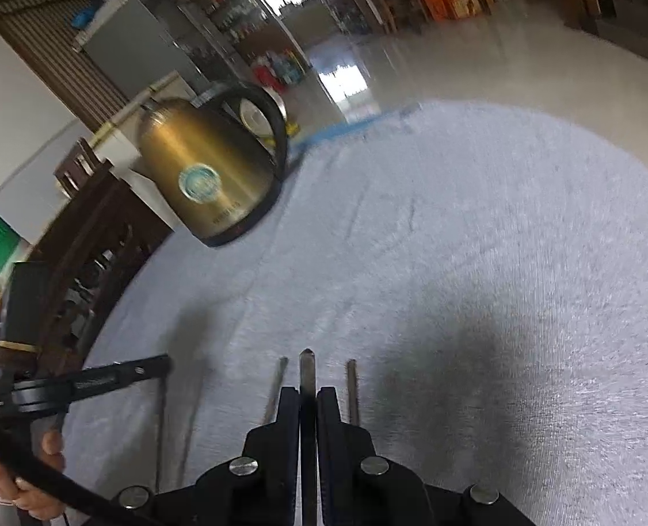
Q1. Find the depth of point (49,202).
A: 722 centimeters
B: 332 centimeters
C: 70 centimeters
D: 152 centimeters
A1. D

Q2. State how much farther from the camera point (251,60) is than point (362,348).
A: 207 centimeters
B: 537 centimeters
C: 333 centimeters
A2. C

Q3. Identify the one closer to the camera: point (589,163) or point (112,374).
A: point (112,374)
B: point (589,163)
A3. A

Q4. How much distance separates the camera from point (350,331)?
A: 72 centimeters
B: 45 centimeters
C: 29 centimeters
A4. C

